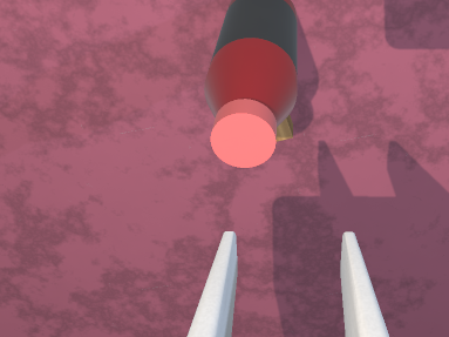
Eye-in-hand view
I need to know which of the bottle @ [252, 75] and pixel [8, 193] is closer to the gripper fingertips.
bottle @ [252, 75]
From the wrist camera, does pixel [75, 271] show up left or right of the gripper?
left
Please estimate how far pixel [75, 271] lies ahead of the gripper tips along its pointing axis. Answer in mm. Digits only.
253
